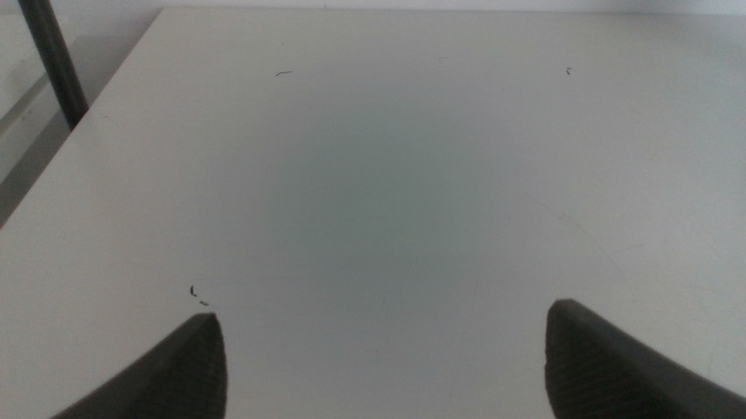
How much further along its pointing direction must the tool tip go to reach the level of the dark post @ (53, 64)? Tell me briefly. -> To be level with the dark post @ (53, 64), the gripper must still advance 0.298 m.
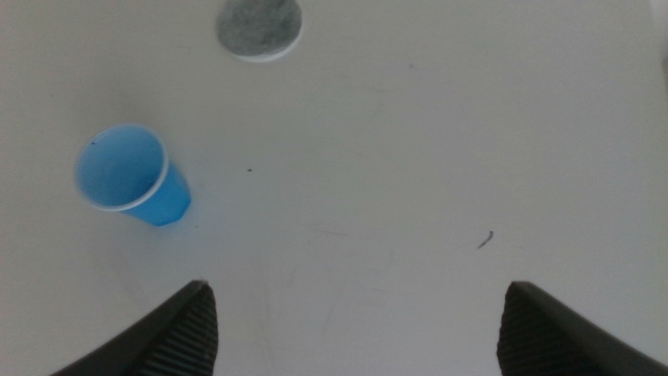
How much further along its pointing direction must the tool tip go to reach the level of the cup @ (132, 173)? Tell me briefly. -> To be level with the cup @ (132, 173), the gripper must still advance 0.275 m.
